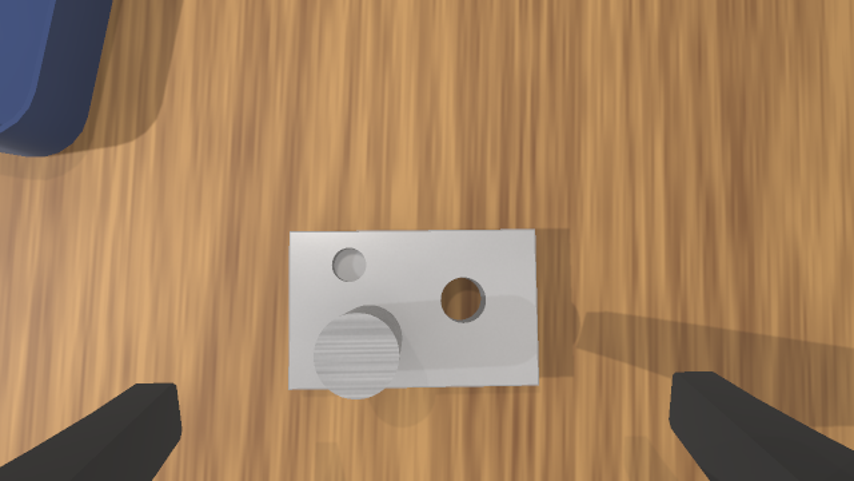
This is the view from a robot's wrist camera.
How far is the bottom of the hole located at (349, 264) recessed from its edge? approx. 6 millimeters
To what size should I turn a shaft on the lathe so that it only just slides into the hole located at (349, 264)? approx. 11 millimeters
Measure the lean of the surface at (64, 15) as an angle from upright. approx. 0 deg
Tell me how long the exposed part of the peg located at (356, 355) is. approx. 40 millimeters
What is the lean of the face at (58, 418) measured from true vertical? approx. 90 deg
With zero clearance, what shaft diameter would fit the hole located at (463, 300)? approx. 15 millimeters
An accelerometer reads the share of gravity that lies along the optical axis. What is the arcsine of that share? approx. 86 deg
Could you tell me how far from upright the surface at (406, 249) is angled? approx. 90 deg
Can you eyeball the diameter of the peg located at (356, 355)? approx. 22 millimeters
